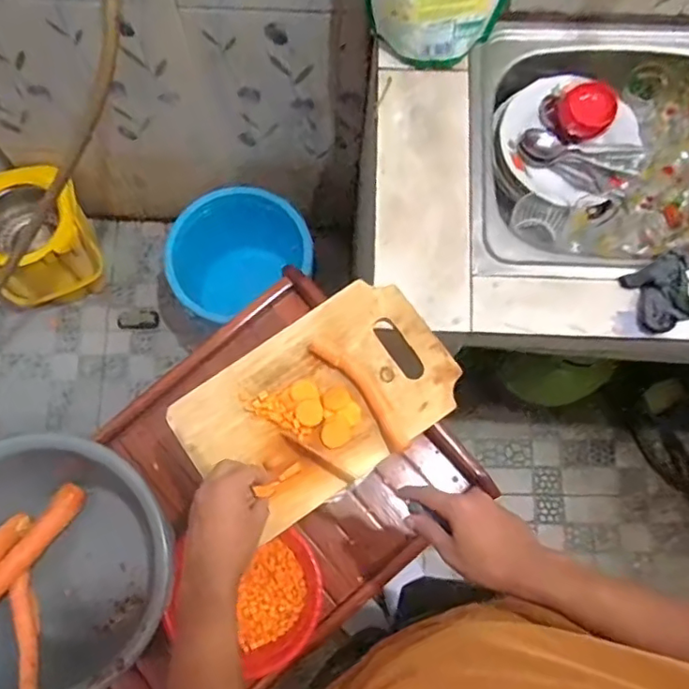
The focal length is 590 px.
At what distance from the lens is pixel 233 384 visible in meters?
0.644

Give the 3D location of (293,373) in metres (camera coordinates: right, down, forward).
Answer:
(-0.057, 0.035, 0.649)

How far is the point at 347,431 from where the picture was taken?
0.619m

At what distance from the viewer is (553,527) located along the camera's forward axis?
1.386 metres

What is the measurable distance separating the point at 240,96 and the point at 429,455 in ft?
2.433

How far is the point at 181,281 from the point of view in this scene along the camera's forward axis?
4.046 ft

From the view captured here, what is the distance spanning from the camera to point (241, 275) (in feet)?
4.200

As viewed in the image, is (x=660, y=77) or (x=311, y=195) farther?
(x=311, y=195)

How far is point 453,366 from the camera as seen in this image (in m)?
0.655

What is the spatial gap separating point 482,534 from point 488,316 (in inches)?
15.08

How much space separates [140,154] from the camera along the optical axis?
1.314 meters

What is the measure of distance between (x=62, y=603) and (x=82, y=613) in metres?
0.031

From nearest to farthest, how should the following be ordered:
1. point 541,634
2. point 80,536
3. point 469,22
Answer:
point 541,634, point 80,536, point 469,22

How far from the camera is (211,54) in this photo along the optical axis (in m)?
1.029

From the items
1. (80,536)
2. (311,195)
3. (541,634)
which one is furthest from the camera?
(311,195)

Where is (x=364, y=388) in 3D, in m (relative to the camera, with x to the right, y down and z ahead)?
(0.020, 0.050, 0.631)

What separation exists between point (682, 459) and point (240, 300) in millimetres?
1093

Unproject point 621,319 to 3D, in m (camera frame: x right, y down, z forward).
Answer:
(0.371, -0.029, 0.823)

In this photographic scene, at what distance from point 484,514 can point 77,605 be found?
575 millimetres

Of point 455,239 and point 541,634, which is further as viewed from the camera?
point 455,239

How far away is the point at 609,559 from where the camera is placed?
1.372 meters

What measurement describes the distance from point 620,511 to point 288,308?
1034 millimetres
